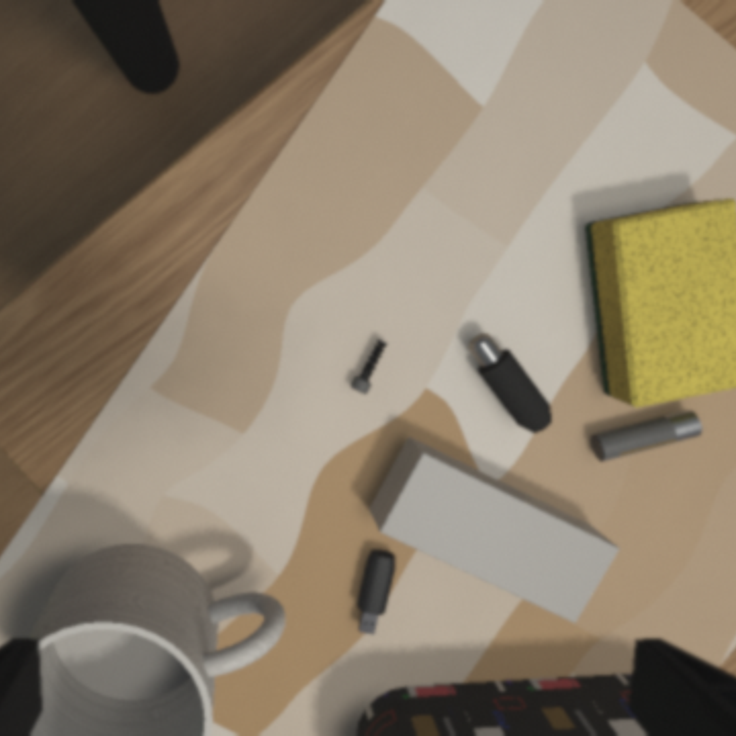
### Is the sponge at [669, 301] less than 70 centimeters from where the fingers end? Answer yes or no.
Yes

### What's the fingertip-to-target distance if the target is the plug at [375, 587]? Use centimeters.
27.0 centimeters

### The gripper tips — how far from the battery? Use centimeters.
30.3 centimeters

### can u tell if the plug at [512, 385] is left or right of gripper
Right

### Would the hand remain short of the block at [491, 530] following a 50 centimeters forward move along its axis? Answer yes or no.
No

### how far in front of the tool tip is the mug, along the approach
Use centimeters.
24.9 centimeters

